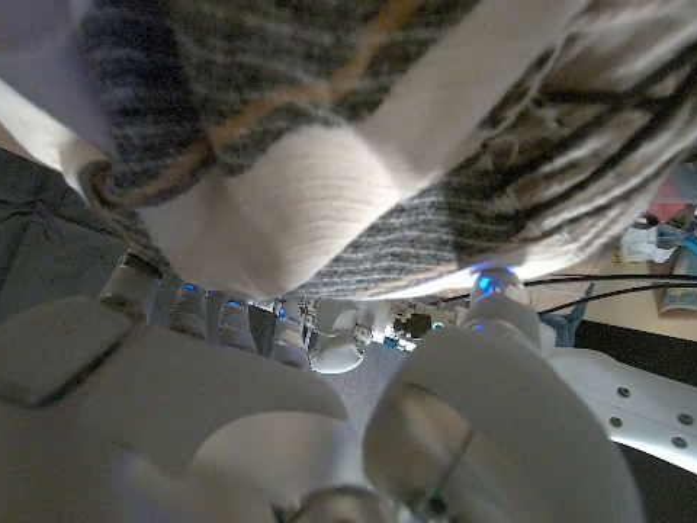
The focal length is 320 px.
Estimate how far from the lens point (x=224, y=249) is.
9.6 centimeters
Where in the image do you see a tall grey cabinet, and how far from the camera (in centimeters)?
I can't find the tall grey cabinet in this picture.
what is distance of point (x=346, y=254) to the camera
12.0 centimeters
